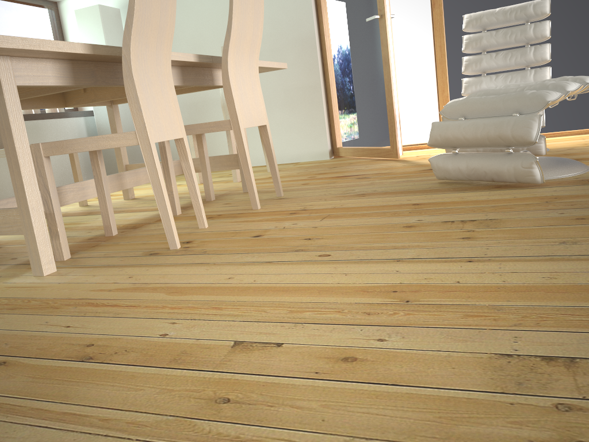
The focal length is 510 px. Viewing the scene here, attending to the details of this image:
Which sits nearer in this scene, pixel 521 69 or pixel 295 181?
pixel 295 181

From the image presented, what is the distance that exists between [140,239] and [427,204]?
1190 mm

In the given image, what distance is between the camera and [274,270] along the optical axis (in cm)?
144

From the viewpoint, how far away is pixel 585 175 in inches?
88.7

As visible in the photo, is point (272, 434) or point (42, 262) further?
point (42, 262)

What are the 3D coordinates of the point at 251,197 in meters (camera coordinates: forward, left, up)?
(2.44, 0.21, 0.04)

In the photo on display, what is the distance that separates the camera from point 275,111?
176 inches

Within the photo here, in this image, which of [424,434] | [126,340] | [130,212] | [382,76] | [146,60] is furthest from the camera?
[382,76]

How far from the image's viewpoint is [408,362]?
33.4 inches

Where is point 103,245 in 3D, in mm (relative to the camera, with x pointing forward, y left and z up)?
(2077, 777, -162)

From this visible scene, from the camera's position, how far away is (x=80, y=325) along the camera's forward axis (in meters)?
1.21

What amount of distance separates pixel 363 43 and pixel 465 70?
76 centimetres

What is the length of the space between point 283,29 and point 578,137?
244 centimetres

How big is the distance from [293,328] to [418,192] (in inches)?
57.6

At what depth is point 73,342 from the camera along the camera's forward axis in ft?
3.65

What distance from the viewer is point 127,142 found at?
179 cm

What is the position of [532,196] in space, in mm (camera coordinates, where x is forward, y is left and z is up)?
(1966, -917, 35)

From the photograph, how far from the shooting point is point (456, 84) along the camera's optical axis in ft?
13.4

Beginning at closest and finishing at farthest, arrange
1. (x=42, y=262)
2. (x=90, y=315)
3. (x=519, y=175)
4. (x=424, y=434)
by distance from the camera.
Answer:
(x=424, y=434) < (x=90, y=315) < (x=42, y=262) < (x=519, y=175)

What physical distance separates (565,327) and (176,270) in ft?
3.54

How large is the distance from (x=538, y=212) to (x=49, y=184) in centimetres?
172

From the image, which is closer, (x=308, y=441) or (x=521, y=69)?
(x=308, y=441)

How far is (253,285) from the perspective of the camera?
1342 mm
